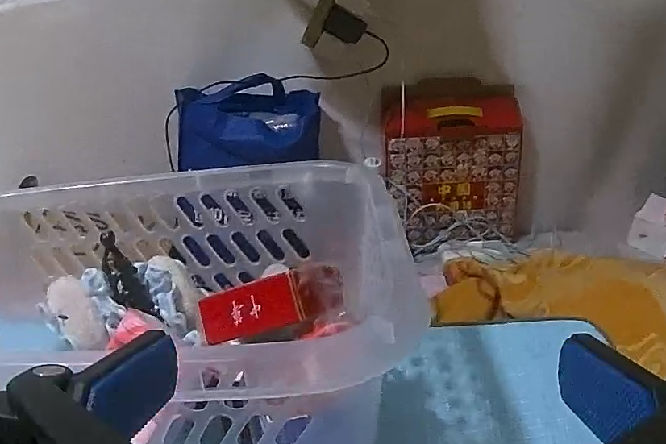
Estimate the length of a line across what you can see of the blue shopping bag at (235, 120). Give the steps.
True span ≈ 24.8 cm
Endpoints: (178, 125), (320, 114)
Span in the image = √((320 − 178)² + (125 − 114)²) = 142 px
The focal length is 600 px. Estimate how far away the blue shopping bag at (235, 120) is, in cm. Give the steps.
Depth = focal length × true span ÷ span in the image = 600 × 24.8 ÷ 142 = 104.8 cm
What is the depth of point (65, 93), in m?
1.031
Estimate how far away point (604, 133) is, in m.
1.172
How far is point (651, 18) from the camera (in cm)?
107.8
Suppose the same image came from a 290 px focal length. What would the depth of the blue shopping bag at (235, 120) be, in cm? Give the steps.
Depth = focal length × true span ÷ span in the image = 290 × 24.8 ÷ 142 = 50.6 cm
